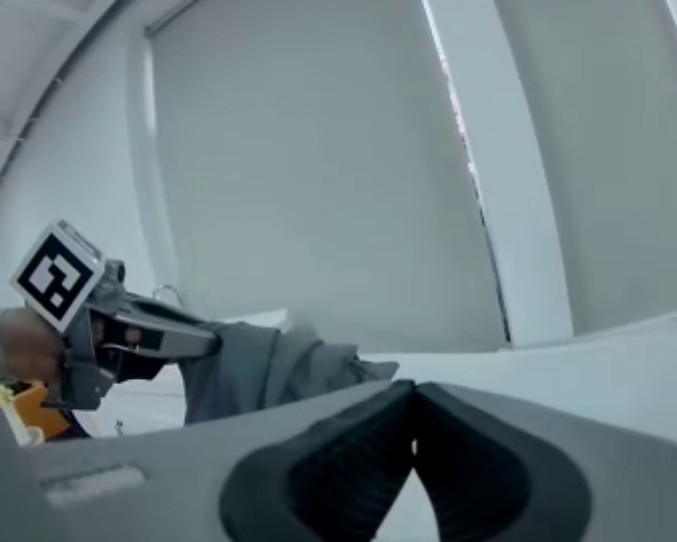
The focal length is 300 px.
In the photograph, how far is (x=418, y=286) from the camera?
1212 millimetres

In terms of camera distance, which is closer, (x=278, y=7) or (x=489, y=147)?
(x=489, y=147)

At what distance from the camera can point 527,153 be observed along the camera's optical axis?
30.75 inches

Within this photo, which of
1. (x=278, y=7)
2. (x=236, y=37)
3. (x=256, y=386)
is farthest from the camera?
(x=236, y=37)

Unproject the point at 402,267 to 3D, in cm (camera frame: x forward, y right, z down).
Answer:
(122.1, 25.9, -1.0)

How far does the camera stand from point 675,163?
26.14 inches

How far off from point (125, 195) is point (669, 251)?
8.865 ft

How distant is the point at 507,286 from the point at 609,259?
468mm

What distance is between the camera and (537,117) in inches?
33.97

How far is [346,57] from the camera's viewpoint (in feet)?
3.644

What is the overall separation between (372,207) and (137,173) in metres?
1.384

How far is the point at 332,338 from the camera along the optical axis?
1.434 m

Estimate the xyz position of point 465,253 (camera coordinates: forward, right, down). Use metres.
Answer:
(1.108, 0.487, -0.061)

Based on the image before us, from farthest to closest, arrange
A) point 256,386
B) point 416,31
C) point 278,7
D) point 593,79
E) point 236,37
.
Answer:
point 236,37
point 278,7
point 416,31
point 593,79
point 256,386

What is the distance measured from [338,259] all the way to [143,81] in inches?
66.67

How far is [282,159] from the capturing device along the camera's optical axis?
133.4 cm

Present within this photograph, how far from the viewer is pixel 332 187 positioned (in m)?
1.266

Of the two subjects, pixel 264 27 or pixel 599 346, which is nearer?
pixel 599 346

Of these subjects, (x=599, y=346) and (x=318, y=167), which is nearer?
(x=599, y=346)

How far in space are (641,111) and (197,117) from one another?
2061mm

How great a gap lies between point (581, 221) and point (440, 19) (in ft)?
2.961

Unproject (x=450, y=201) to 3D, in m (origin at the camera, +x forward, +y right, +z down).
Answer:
(1.083, 0.425, -0.263)

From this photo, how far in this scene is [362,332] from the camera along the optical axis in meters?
1.365
